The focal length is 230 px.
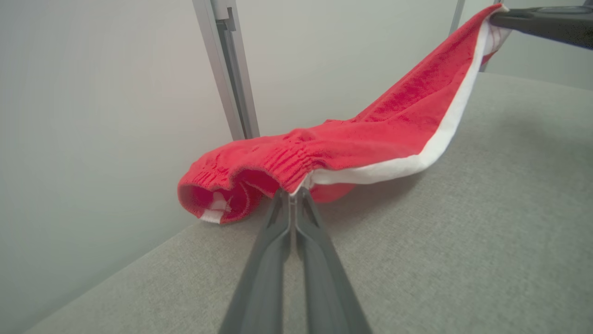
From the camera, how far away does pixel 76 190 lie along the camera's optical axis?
319 millimetres

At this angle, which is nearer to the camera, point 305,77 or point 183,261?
point 183,261

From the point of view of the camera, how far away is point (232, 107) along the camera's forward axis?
452mm

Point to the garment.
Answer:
(371, 139)

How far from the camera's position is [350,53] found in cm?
61.3

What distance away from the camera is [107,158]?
333 mm

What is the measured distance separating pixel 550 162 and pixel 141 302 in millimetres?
419

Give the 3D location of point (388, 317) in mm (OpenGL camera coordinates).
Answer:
(53, -83, -130)

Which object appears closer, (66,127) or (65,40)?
(65,40)

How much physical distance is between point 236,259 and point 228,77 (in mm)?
358

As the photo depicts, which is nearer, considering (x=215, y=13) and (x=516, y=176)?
(x=516, y=176)

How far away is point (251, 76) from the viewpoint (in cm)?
45.0

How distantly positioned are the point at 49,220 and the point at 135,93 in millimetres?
222

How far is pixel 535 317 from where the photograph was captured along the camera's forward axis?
0.401ft

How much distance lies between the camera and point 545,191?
204 millimetres

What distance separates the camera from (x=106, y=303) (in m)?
0.15

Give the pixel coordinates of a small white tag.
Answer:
[213,214]

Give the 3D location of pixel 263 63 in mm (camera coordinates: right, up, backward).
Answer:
(-67, 226, -455)

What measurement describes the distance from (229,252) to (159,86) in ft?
0.99
